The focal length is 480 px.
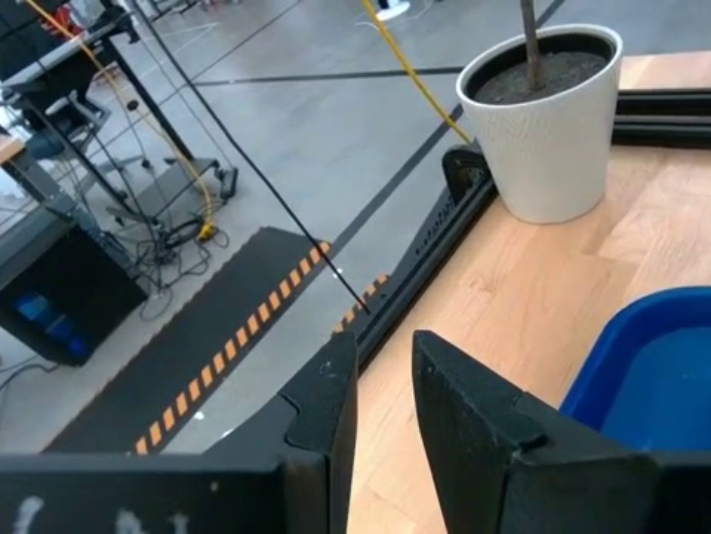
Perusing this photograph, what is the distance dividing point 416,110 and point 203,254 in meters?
1.346

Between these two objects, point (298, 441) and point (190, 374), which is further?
point (190, 374)

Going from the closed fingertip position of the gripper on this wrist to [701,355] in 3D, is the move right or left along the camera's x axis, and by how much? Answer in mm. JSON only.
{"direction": "right", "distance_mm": 219}

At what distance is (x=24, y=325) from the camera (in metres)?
1.916

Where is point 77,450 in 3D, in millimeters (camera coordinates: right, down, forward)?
(-1027, 676, 1728)

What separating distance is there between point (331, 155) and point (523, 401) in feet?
8.560

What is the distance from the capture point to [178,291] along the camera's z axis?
2.231 m

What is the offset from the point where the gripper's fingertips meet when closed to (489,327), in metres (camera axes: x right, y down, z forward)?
(0.102, 0.029, 0.285)

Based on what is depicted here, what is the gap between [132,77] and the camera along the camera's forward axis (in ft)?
8.174

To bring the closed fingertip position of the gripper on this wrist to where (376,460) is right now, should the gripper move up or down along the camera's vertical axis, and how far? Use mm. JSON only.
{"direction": "down", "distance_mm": 123}

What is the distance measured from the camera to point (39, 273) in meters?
1.934

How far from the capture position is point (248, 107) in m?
3.625

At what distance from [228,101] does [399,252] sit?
2.704 meters

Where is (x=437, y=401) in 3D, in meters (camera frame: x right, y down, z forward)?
(0.015, 0.025, 0.091)

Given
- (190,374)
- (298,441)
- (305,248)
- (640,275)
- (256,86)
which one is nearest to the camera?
(298,441)

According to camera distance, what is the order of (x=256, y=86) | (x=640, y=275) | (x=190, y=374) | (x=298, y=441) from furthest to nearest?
(x=256, y=86) > (x=190, y=374) > (x=640, y=275) > (x=298, y=441)

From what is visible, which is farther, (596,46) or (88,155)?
(88,155)

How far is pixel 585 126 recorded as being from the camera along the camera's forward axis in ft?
1.219

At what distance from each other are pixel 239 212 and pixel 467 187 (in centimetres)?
215.5

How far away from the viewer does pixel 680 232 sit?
1.280 feet

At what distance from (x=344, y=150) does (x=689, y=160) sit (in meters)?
2.235

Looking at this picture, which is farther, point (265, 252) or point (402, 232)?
point (265, 252)

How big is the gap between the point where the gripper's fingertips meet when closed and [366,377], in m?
0.305

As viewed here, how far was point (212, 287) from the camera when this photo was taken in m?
2.145

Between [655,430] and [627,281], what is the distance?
0.125 m

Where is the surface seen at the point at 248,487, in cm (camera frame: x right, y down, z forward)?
(-0.8, 1.6, 3.5)

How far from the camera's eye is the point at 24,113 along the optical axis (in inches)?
89.15
